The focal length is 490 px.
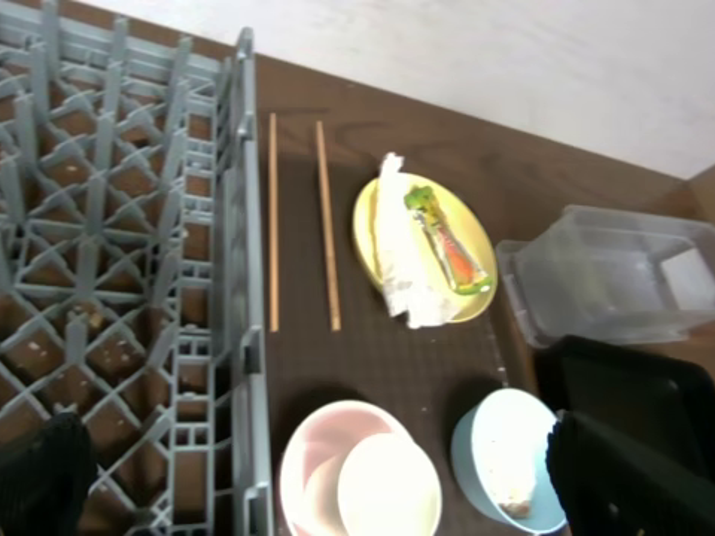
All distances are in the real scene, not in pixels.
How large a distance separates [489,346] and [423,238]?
0.456ft

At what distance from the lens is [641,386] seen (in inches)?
25.02

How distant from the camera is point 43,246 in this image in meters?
0.34

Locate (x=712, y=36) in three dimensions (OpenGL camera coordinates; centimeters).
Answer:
(46.8, 30.7, -68.0)

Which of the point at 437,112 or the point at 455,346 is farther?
the point at 437,112

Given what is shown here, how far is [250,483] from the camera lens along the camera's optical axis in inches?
10.92

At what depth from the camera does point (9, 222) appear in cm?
34.0

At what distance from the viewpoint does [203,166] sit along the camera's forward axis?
458 millimetres

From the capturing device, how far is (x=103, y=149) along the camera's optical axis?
0.36 meters

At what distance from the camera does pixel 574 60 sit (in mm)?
678

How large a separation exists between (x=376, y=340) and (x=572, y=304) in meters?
0.23

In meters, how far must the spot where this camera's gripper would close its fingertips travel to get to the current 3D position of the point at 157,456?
0.29

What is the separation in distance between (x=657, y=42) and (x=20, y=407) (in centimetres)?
82.4

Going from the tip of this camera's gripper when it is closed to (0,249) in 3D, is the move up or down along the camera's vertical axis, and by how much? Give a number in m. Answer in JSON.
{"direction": "up", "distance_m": 0.045}

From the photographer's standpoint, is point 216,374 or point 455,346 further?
point 455,346

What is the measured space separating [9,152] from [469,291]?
1.522 ft

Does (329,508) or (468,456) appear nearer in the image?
(329,508)

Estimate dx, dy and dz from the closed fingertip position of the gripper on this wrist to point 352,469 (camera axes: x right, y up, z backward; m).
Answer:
(0.005, -0.114, -0.260)

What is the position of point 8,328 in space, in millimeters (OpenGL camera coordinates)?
(-246, -43, -318)

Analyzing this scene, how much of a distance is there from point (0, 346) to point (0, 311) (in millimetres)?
28

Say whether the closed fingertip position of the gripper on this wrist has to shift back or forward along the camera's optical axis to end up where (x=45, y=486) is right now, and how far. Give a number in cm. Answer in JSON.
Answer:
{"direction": "back", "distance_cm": 1.9}

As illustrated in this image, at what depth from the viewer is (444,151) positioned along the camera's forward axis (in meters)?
0.67

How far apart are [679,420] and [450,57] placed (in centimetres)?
54.6

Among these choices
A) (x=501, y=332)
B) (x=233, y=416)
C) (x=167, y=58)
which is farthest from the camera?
(x=501, y=332)

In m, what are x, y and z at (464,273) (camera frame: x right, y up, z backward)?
(0.120, -0.006, -0.563)

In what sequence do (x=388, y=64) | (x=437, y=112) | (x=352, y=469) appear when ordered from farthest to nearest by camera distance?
(x=437, y=112) > (x=388, y=64) > (x=352, y=469)

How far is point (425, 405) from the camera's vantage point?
466mm
